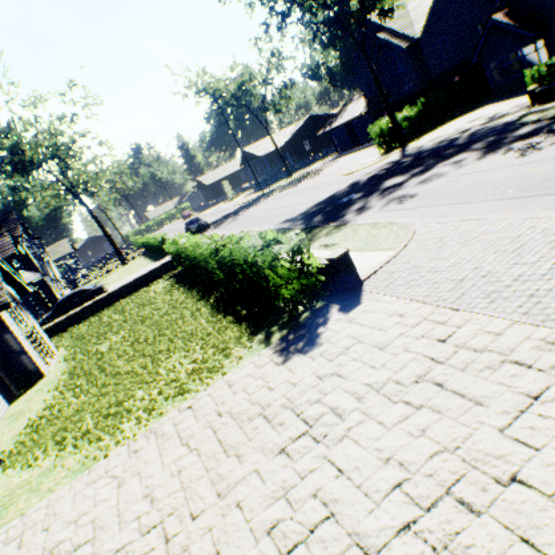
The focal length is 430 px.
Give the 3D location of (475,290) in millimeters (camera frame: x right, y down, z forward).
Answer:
(3471, 227, 7192)

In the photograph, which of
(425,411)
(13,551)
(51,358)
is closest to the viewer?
(425,411)

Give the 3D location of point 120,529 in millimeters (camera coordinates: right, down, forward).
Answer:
(-2179, 3531, 6227)

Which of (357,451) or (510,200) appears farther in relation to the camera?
(510,200)

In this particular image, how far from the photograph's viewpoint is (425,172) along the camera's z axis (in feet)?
60.7

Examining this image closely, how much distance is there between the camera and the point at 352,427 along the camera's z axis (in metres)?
5.66

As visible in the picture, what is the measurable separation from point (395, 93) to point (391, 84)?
3.05 ft

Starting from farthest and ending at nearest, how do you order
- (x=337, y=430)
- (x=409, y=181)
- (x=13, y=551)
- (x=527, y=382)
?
(x=409, y=181)
(x=13, y=551)
(x=337, y=430)
(x=527, y=382)

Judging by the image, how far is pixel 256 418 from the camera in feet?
23.2

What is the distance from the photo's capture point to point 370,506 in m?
4.41

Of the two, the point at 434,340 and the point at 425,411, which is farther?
the point at 434,340

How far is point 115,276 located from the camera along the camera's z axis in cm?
4638

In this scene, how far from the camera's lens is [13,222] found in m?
36.5

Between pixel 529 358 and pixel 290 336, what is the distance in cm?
514

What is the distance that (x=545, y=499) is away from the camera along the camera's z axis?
140 inches

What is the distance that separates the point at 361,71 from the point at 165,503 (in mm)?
46323

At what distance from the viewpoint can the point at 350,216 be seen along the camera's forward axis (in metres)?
17.7

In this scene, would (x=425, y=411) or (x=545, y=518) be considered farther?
(x=425, y=411)

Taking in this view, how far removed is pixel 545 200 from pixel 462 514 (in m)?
7.98

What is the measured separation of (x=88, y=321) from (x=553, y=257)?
24.4 m

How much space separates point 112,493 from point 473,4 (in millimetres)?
46515

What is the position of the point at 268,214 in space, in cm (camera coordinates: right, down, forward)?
(-57, -467, 3167)

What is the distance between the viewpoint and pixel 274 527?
4.81 meters
